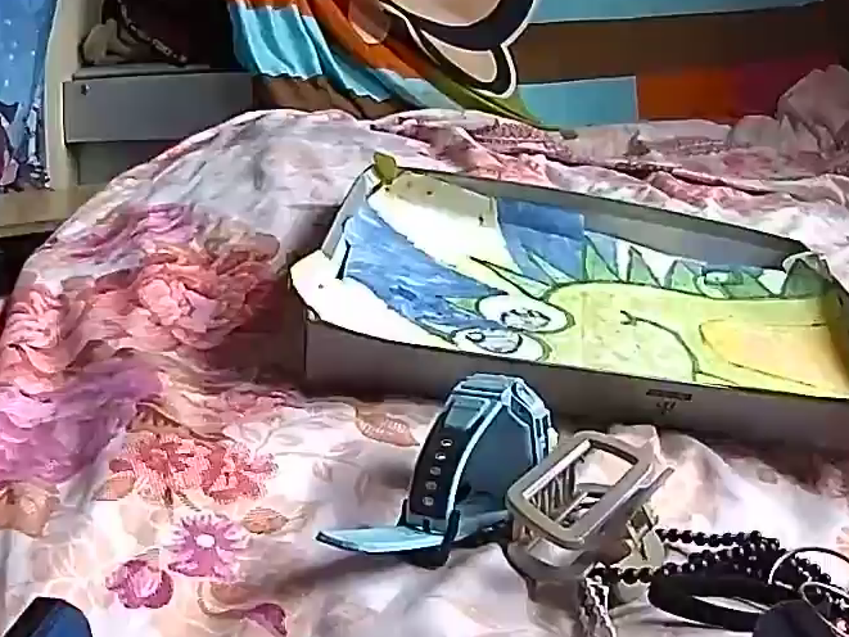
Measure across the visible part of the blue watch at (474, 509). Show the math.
True size ≈ 4.8 cm
Edge pixels: (418, 457), (507, 540)
Apparent size = √((507 − 418)² + (540 − 457)²) = 122 px
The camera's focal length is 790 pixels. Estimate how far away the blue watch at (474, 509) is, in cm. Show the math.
Depth = focal length × true size / apparent size = 790 × 4.8 / 122 = 31.1 cm
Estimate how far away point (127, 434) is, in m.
0.311
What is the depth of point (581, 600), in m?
0.266
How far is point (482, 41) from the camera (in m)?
1.643
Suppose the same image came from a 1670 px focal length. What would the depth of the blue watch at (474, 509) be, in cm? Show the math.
Depth = focal length × true size / apparent size = 1670 × 4.8 / 122 = 65.7 cm
